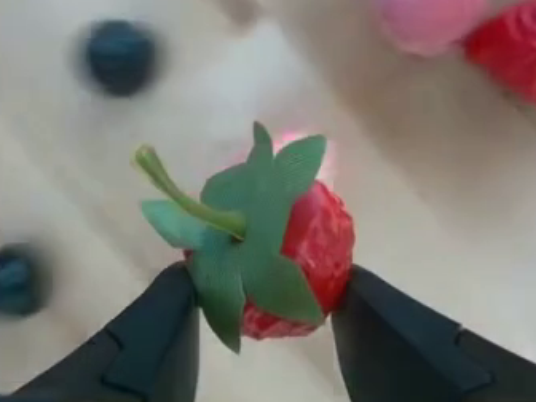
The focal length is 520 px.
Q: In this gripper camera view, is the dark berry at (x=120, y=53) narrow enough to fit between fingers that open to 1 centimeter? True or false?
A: false
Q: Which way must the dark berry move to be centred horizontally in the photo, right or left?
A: right
